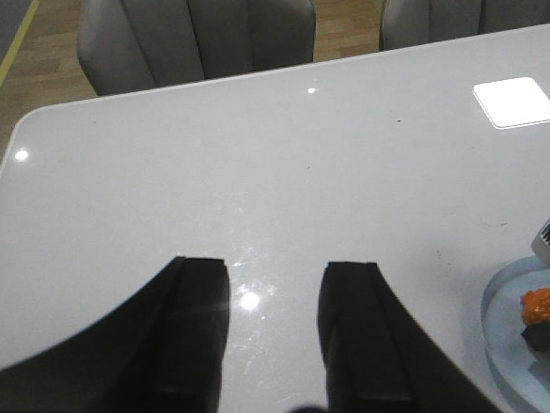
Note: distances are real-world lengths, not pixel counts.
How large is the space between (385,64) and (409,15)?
0.561ft

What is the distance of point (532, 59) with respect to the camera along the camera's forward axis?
0.762 meters

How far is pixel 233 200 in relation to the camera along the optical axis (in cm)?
64.3

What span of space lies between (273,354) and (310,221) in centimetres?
17.9

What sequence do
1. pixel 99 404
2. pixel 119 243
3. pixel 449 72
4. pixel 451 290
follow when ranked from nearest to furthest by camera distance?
1. pixel 99 404
2. pixel 451 290
3. pixel 119 243
4. pixel 449 72

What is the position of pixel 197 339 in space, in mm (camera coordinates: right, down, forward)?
(-14, 25, 88)

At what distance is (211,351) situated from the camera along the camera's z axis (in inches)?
3.35

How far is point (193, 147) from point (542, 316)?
51.0cm

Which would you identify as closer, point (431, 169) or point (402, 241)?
point (402, 241)

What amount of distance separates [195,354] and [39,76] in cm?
273.7

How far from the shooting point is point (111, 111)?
79.9cm

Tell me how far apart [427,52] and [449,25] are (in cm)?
21.7

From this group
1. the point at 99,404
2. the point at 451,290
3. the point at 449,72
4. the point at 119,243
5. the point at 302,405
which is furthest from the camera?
the point at 449,72

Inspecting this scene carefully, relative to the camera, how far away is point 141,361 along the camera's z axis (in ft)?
0.253

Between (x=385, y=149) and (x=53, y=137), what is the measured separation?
541mm

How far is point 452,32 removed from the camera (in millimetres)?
973

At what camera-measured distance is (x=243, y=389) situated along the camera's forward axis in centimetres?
48.2

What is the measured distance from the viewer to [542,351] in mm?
448

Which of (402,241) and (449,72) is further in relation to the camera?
(449,72)

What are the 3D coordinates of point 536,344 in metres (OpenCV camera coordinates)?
(0.248, 0.131, 0.447)

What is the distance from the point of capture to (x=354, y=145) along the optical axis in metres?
0.684

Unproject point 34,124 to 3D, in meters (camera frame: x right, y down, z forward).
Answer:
(-0.416, -0.142, 0.799)

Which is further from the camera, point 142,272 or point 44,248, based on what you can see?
point 44,248
